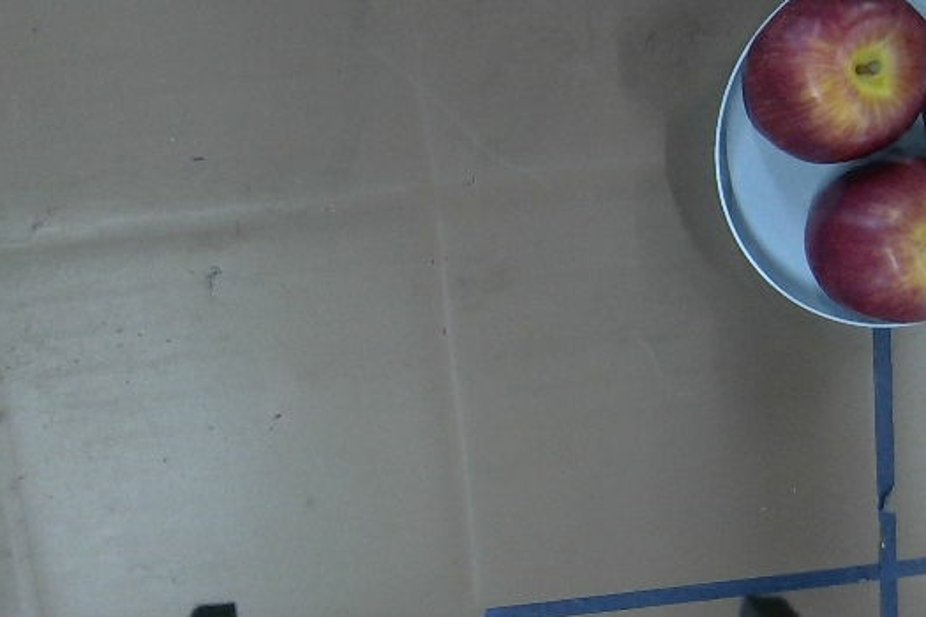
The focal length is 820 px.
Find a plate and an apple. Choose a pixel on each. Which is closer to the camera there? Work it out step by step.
Plate: pixel (766, 187), depth ≈ 41.9 cm
Apple: pixel (840, 67), depth ≈ 35.0 cm
Depths: 35.0 < 41.9
Closer to the camera: apple
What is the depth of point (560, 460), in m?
0.445
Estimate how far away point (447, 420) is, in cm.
44.1
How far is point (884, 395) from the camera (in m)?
0.444
